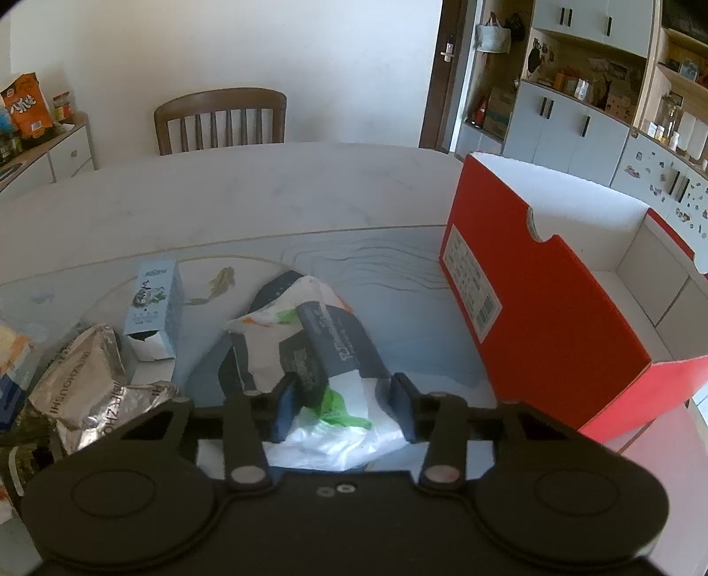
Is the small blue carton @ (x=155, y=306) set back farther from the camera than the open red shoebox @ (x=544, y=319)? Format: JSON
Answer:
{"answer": true}
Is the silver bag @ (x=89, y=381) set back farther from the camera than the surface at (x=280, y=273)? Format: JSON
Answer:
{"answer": false}
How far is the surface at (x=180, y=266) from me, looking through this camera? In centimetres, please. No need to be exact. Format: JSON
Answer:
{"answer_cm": 27}
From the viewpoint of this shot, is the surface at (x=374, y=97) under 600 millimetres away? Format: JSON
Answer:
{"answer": false}
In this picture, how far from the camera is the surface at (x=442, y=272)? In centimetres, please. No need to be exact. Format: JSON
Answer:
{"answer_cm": 29}
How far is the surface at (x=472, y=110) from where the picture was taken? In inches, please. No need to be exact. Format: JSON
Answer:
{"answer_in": 97}
